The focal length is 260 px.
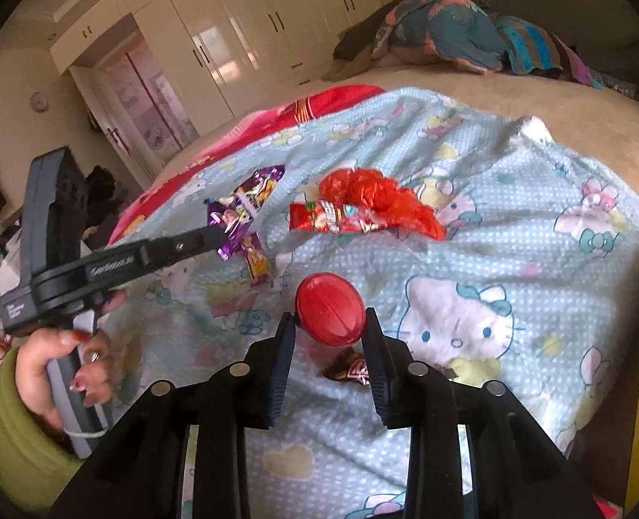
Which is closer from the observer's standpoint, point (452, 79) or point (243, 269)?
point (243, 269)

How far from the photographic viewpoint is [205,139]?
50.17 inches

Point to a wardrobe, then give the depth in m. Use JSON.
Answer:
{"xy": [256, 41], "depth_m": 1.851}

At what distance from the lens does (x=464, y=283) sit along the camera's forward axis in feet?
0.57

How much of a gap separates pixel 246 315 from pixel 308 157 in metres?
0.31

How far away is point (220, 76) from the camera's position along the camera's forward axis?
1.97 meters

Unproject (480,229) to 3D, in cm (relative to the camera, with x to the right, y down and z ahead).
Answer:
(14.3, -2.7, 20.3)

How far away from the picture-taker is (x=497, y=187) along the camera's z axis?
0.22 metres

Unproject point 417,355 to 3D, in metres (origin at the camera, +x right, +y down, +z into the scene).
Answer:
(0.065, 0.064, 0.159)

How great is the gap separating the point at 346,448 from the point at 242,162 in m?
0.51

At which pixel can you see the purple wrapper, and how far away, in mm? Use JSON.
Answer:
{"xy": [247, 203], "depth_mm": 193}

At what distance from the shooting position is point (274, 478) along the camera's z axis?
4.70 inches

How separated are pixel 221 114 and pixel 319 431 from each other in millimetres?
2797

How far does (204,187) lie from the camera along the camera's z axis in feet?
1.66

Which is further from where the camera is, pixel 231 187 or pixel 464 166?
pixel 231 187

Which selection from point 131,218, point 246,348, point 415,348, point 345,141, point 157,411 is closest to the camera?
point 157,411

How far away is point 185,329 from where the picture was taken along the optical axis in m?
0.24

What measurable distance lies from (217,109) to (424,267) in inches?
107.50

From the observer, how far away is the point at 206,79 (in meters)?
1.94

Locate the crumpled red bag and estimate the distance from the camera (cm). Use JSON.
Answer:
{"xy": [380, 195], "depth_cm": 23.5}
